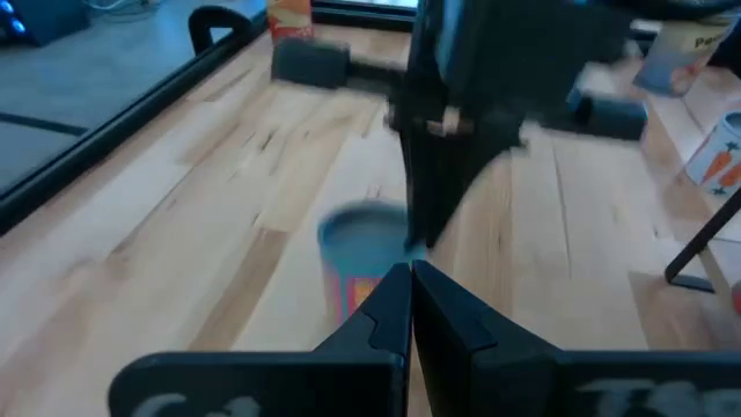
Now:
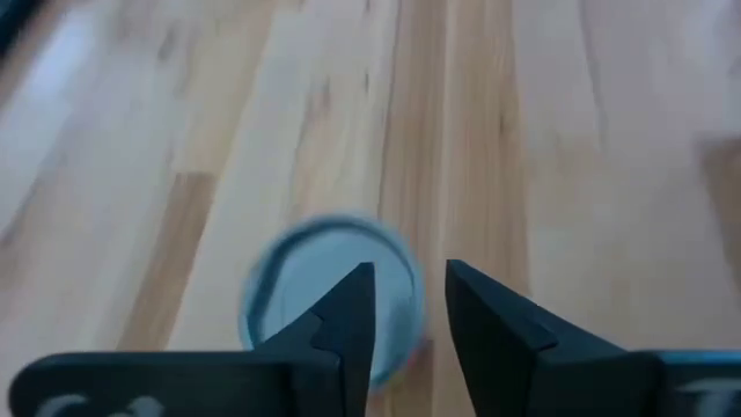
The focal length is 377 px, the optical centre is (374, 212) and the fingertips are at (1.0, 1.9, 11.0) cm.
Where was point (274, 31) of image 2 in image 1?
[346, 149]
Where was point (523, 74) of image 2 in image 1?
[517, 212]
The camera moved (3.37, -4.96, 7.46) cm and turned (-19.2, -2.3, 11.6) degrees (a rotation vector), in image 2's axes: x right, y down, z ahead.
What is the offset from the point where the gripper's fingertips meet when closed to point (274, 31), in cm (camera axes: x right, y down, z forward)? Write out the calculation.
Same point in image 1: (346, 149)
Lens distortion: small
Without the rotation = (346, 149) rotated by (19.2, 2.3, -11.6) degrees = (331, 14)
Disparity in x = 331 − 274 = 57 px
Pixels from centre = 331 − 374 = -43 px
Depth = (focal length × move right − pixels from centre × move ahead) ÷ disparity = (377 × 3.37 − (-43) × 7.46) ÷ 57 = (1270.49 − (-320.78)) ÷ 57 = 1591.27 ÷ 57 = 27.9 cm
Right of the camera = (x − centre x) × depth ÷ focal length = (274 − 374) × 27.9 ÷ 377 = -7.4 cm
Down from the camera = (y − centre y) × depth ÷ focal length = (31 − 212) × 27.9 ÷ 377 = -13.4 cm
From the fingertips = (right, down, depth) − fingertips = (-7.4, -13.4, 27.9) − (1.0, 1.9, 11.0) = (-8.4, -15.3, 16.9) cm
If I closed now, would that point be between the fingertips? no
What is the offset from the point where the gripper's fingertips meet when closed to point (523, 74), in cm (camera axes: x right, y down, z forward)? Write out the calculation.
Same point in image 1: (517, 212)
Lens distortion: small
Without the rotation = (517, 212) rotated by (19.2, 2.3, -11.6) degrees = (529, 46)
Disparity in y = 46 − 74 = -28 px
Pixels from centre = 46 − 212 = -166 px
Depth = (focal length × move down − pixels from centre × move ahead) ÷ disparity = (377 × (-4.96) − (-166) × 7.46) ÷ (-28) = (-1869.92 − (-1238.36)) ÷ (-28) = -631.56 ÷ (-28) = 22.6 cm
Right of the camera = (x − centre x) × depth ÷ focal length = (523 − 374) × 22.6 ÷ 377 = 8.9 cm
Down from the camera = (y − centre y) × depth ÷ focal length = (74 − 212) × 22.6 ÷ 377 = -8.3 cm
From the fingertips = (right, down, depth) − fingertips = (8.9, -8.3, 22.6) − (1.0, 1.9, 11.0) = (7.9, -10.2, 11.6) cm
If I closed now, would that point be between the fingertips? no
